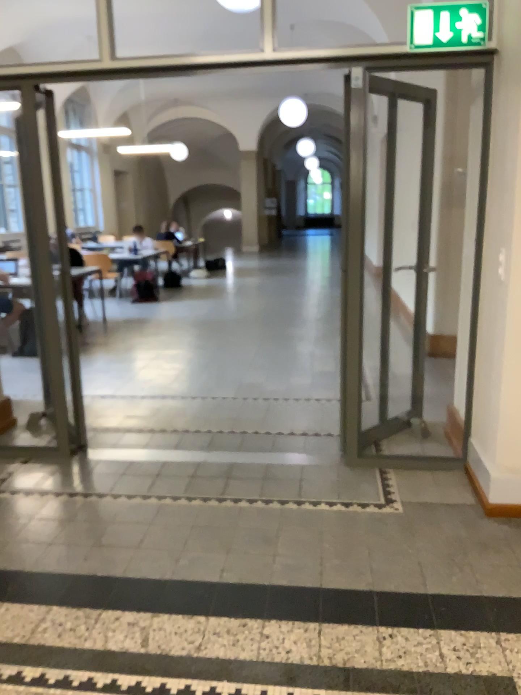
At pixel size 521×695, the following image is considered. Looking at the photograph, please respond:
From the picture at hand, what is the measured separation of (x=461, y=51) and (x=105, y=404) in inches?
128

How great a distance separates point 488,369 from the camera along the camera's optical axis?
112 inches

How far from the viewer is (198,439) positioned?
148 inches

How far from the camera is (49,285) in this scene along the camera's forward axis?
3346 millimetres

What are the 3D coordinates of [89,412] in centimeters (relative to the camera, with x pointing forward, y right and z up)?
(423, -123, -53)

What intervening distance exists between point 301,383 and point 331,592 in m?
2.64

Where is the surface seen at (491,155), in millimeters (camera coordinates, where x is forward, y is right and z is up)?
(2871, 1144, 913)

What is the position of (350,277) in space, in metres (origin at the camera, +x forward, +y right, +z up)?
(3.18, 0.50, 0.34)

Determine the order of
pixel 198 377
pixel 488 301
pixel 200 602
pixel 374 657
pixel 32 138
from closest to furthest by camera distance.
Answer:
pixel 374 657 → pixel 200 602 → pixel 488 301 → pixel 32 138 → pixel 198 377

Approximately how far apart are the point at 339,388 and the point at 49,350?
5.68 feet

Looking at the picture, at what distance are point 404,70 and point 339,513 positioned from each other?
2211mm

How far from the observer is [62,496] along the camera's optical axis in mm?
3041

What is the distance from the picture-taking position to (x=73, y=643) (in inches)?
79.2

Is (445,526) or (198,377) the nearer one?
(445,526)

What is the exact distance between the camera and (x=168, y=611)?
2154 mm

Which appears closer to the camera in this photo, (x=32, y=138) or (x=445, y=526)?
(x=445, y=526)

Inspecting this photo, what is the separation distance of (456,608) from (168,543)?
123 cm

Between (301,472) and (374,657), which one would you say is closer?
(374,657)

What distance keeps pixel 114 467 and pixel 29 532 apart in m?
0.73

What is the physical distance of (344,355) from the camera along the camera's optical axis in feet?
10.8

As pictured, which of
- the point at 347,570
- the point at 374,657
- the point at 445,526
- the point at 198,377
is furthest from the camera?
the point at 198,377

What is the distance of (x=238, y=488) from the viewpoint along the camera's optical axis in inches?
122

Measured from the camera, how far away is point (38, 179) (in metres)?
3.21
